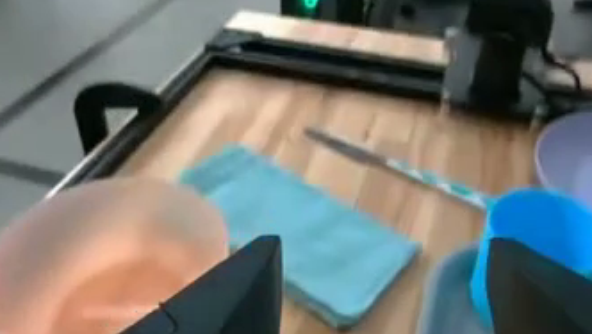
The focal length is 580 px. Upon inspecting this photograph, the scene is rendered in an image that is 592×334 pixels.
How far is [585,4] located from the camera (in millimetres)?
3102

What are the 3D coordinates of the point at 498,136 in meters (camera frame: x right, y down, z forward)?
(0.233, -0.035, 0.648)

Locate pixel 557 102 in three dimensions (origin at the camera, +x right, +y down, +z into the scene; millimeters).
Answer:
(309, -76, 660)

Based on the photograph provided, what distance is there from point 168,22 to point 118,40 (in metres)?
0.287

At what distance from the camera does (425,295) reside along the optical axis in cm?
44.8

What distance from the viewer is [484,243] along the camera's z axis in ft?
1.388

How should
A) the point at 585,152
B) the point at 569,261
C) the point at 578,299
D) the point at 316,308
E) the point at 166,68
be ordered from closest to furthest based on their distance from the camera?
the point at 578,299 < the point at 569,261 < the point at 316,308 < the point at 585,152 < the point at 166,68

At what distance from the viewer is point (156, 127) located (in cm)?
66.6

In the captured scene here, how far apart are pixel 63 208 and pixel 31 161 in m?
1.729

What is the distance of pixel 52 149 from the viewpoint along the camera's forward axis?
2099 mm

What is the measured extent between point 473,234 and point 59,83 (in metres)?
2.293

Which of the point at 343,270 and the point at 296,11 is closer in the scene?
the point at 343,270

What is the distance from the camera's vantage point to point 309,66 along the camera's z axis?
29.70 inches

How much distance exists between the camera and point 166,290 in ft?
1.565

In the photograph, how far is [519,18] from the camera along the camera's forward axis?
606mm

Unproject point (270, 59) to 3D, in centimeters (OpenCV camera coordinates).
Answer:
(-3.3, -14.1, 76.8)

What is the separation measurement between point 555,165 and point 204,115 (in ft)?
1.304

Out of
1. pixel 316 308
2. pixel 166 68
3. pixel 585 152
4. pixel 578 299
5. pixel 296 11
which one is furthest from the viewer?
pixel 166 68

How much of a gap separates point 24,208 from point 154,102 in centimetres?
139.5

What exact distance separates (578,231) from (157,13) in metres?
2.905

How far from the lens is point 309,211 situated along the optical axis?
54.6 cm

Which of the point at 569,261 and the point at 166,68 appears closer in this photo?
the point at 569,261

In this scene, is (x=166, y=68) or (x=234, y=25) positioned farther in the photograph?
(x=166, y=68)
